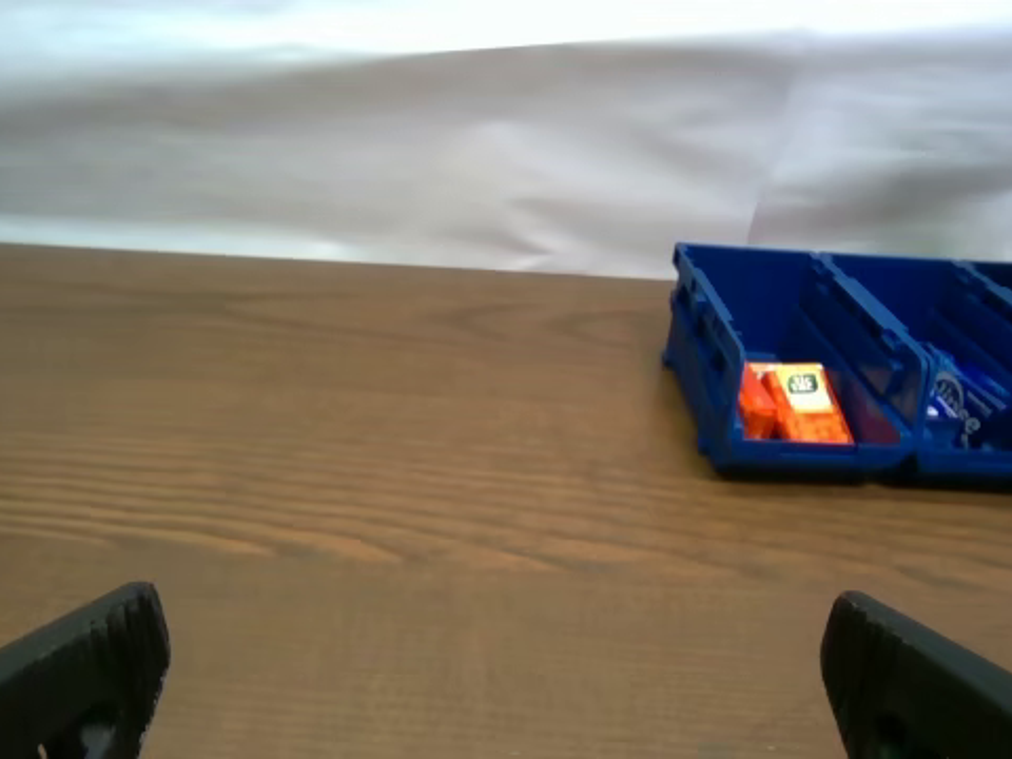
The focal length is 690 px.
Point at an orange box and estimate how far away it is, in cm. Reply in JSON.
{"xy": [812, 422], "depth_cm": 38.6}
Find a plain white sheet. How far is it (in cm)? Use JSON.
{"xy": [549, 135], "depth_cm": 55.1}
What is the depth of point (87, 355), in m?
0.466
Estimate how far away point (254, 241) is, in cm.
61.5
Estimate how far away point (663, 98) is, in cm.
53.1
